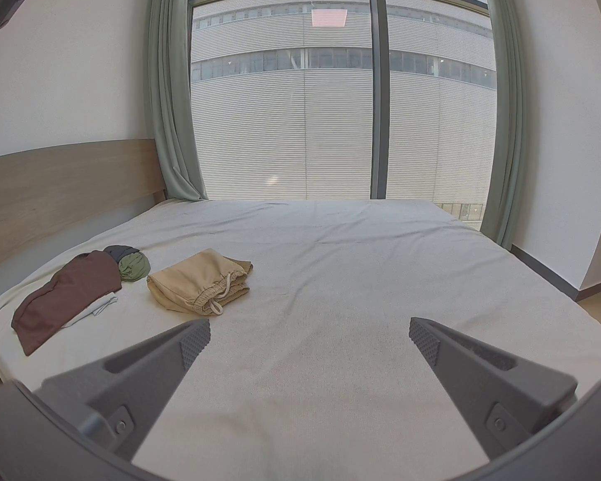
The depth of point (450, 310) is 17.5 inches.
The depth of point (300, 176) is 60.3 inches.
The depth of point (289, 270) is 25.8 inches.
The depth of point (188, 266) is 24.2 inches.
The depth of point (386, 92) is 43.7 inches.
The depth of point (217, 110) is 52.6 inches.
